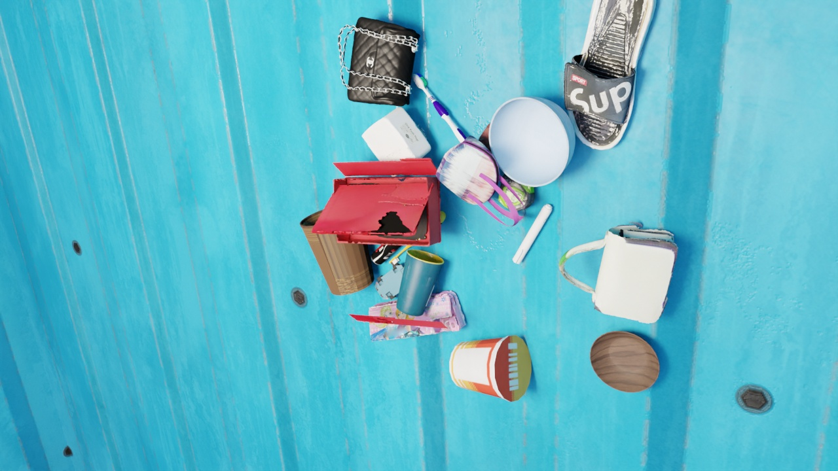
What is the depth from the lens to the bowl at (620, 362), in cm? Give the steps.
Opposite edges: (590, 361), (659, 361)
Physical size across the view ≈ 12.2 cm
Apparent size = 659 - 590 = 69 px
Focal length ≈ 600 px
Depth = focal length · physical size / apparent size = 600 · 12.2 / 69 = 106.1 cm
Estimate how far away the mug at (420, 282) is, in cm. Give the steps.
Opposite edges: (427, 251), (405, 314)
Physical size across the view ≈ 13.5 cm
Apparent size = √((427 - 405)² + (314 - 251)²) = 67 px
Depth = focal length · physical size / apparent size = 600 · 13.5 / 67 = 120.9 cm
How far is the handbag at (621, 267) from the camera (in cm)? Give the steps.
Opposite edges: (559, 267), (673, 267)
Physical size across the view ≈ 19.0 cm
Apparent size = 673 - 559 = 114 px
Depth = focal length · physical size / apparent size = 600 · 19.0 / 114 = 100.0 cm
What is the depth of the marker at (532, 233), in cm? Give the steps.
Opposite edges: (550, 204), (515, 263)
Physical size across the view ≈ 12.6 cm
Apparent size = √((550 - 515)² + (263 - 204)²) = 69 px
Depth = focal length · physical size / apparent size = 600 · 12.6 / 69 = 109.6 cm
